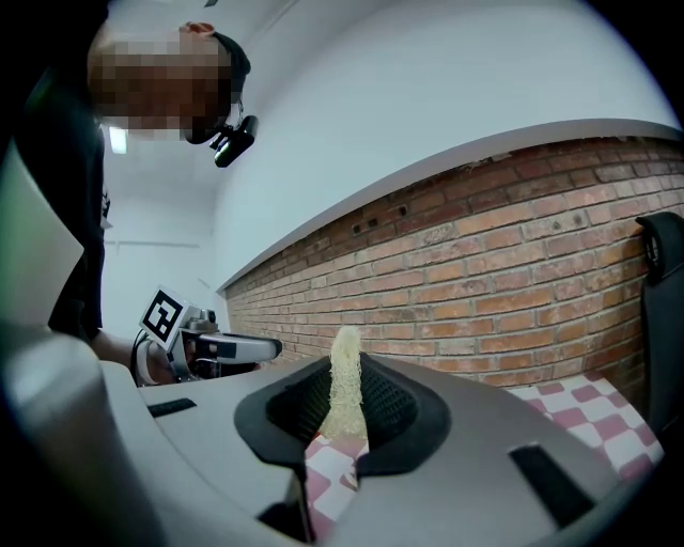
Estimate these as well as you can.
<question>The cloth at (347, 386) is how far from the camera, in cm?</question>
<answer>9.3 centimetres.</answer>
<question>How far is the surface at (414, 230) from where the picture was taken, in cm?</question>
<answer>50.9 centimetres.</answer>
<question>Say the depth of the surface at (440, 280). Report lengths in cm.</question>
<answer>46.1 centimetres.</answer>
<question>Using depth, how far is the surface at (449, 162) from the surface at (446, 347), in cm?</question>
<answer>55.7 centimetres.</answer>
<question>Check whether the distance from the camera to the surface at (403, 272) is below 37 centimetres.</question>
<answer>No.</answer>
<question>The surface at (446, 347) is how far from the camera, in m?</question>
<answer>0.443 metres.</answer>
